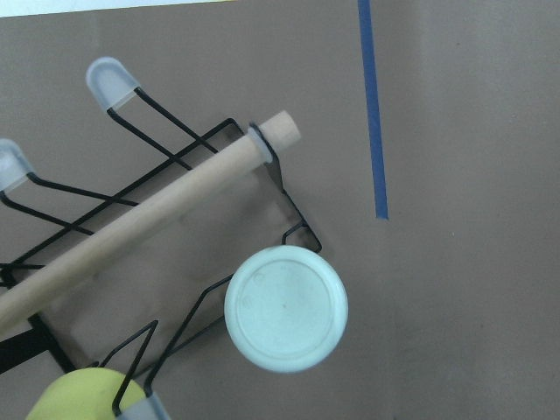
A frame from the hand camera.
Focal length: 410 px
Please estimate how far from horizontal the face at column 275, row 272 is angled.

Approximately 12 deg.

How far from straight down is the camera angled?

Approximately 3 deg.

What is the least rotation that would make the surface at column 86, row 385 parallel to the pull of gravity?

Approximately 15 deg.

